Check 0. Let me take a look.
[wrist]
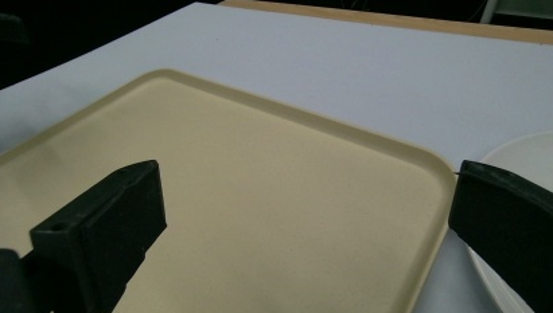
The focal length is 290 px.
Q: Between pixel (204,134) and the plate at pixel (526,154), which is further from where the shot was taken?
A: Pixel (204,134).
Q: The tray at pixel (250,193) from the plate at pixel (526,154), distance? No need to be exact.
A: 200 millimeters.
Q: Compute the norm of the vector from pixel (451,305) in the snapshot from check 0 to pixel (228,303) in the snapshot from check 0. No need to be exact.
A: 124 millimeters.
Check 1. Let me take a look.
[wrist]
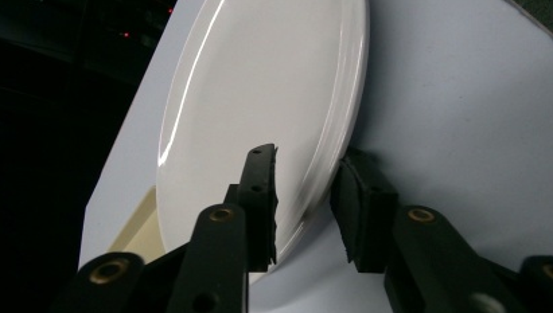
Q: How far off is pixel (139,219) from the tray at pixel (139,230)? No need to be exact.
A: 19 millimeters.
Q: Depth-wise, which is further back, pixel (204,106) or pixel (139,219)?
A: Pixel (139,219).
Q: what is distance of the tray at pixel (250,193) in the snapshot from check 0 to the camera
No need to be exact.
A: 232 millimeters.
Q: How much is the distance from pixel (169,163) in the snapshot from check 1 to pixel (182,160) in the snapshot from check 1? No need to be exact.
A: 16 millimeters.
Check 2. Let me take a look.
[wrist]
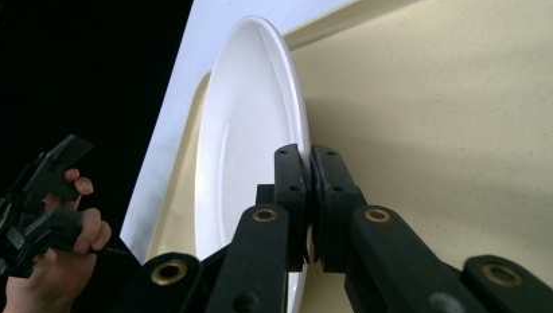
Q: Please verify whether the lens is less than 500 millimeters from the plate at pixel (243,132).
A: Yes.
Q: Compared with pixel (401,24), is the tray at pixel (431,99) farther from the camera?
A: No.
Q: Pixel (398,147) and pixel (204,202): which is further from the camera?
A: Pixel (204,202).
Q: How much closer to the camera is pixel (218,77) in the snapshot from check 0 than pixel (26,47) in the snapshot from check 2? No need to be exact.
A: 359 millimeters.
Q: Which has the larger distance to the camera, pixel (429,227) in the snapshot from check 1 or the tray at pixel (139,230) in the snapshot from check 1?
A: The tray at pixel (139,230) in the snapshot from check 1.
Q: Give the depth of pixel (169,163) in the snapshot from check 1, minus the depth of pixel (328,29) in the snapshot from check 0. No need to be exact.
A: -216 millimeters.
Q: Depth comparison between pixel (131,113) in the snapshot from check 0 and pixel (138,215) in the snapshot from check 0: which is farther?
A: Pixel (131,113) in the snapshot from check 0.
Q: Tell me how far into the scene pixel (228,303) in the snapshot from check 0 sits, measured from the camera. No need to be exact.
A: 173 millimeters.
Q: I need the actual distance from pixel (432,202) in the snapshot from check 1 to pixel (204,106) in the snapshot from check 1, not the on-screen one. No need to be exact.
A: 170 millimeters.
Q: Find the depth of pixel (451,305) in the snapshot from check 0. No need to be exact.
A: 154 millimeters.
